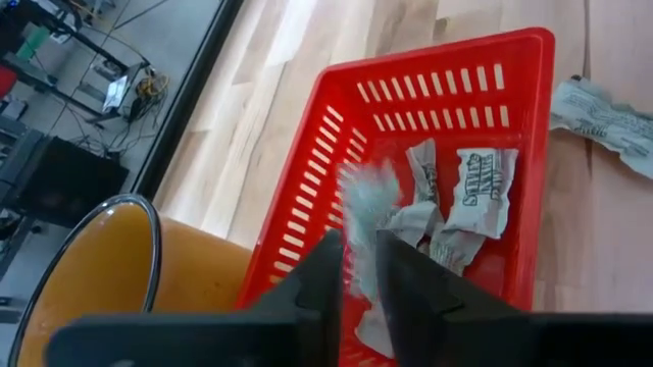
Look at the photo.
For the fingers to line up with the red basket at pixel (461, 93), the hand should shift 5 centimeters right.
Looking through the wrist camera, the vertical separation between the gripper's forward line and the red basket is 4 centimeters up.
